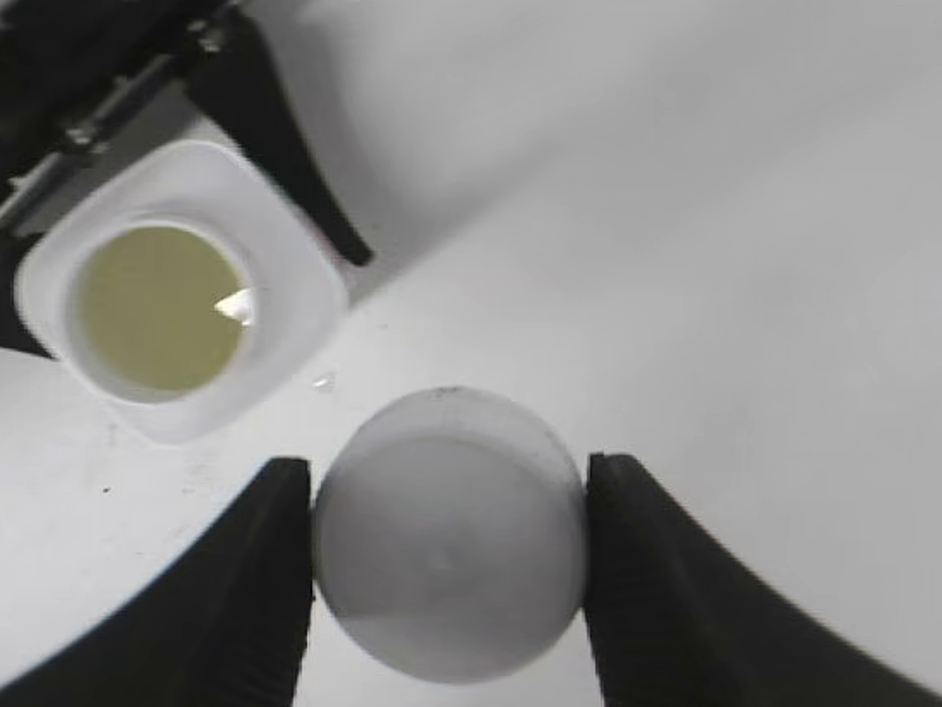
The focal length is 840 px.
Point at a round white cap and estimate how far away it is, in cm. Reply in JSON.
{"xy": [448, 556], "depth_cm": 11.1}
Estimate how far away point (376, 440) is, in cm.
11.2
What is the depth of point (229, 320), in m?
0.157
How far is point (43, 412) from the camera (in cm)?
28.1
